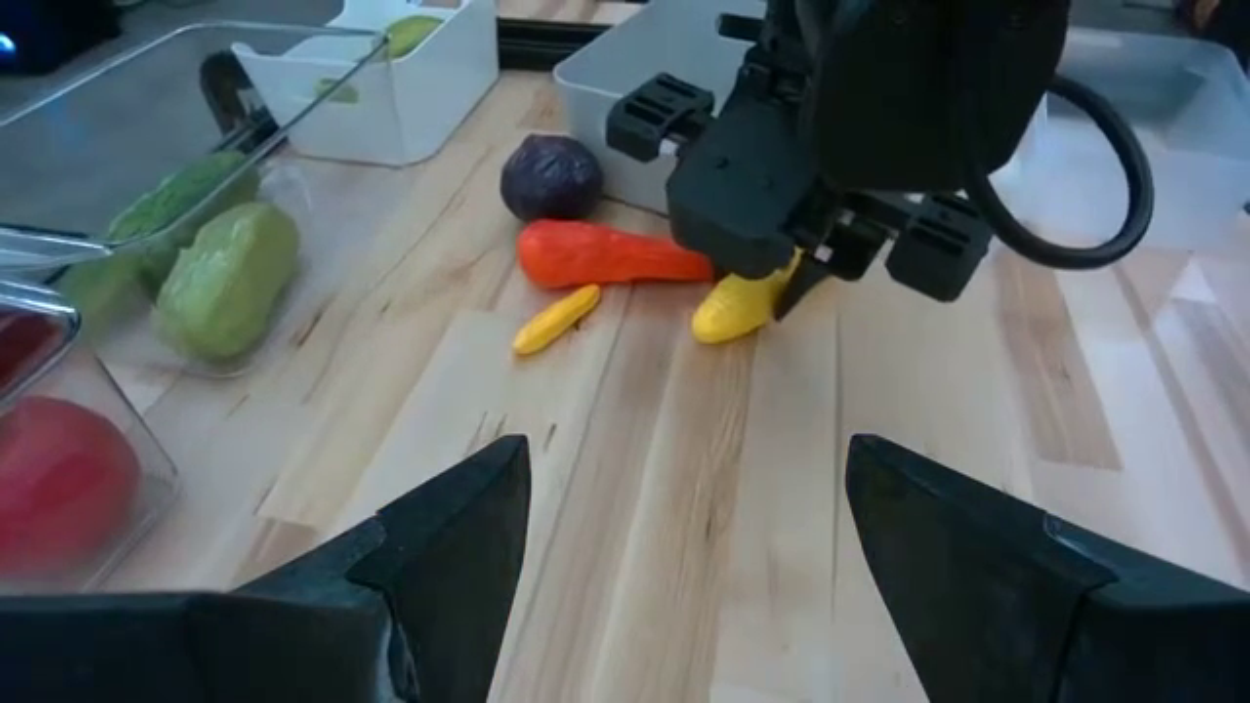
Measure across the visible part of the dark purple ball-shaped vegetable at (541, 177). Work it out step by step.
Physical size ≈ 6.3 cm
Opposite edges: (502, 177), (602, 177)
Size in pixels = 602 - 502 = 100 px
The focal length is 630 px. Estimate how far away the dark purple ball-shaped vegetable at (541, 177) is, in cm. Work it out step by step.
Distance from the camera = focal length · physical size / size in pixels = 630 · 6.3 / 100 = 39.7 cm
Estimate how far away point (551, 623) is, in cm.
25.3
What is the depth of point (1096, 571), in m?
0.061
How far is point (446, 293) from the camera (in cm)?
38.9
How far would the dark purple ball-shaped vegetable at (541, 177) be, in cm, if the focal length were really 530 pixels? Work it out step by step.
Distance from the camera = focal length · physical size / size in pixels = 530 · 6.3 / 100 = 33.4 cm
